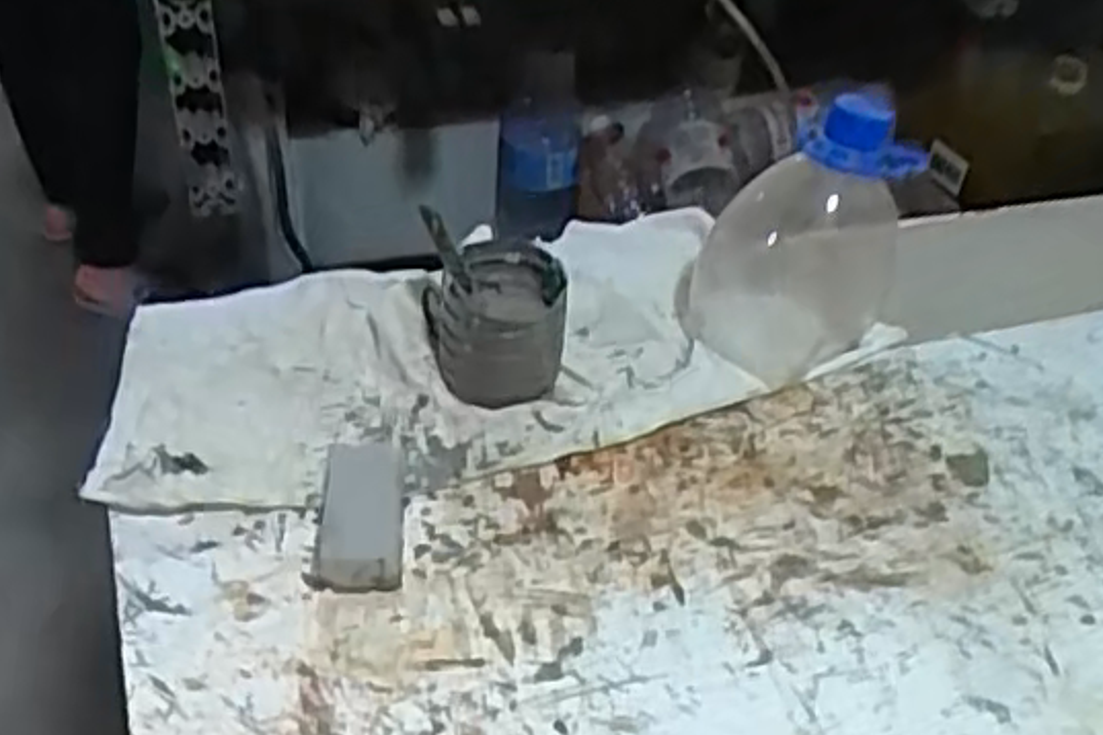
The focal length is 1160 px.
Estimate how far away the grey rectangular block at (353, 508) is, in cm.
51.4
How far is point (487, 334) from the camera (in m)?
0.57
